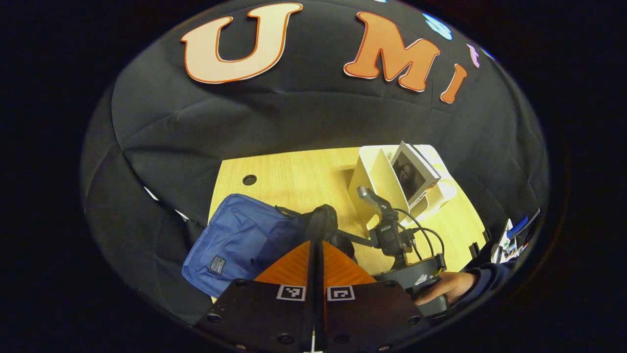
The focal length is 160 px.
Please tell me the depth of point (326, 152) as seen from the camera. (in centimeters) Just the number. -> 71.8
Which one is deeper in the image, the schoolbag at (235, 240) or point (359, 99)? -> point (359, 99)
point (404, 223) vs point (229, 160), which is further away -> point (229, 160)
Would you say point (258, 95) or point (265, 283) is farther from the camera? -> point (258, 95)
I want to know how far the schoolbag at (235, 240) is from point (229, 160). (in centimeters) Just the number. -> 49.2
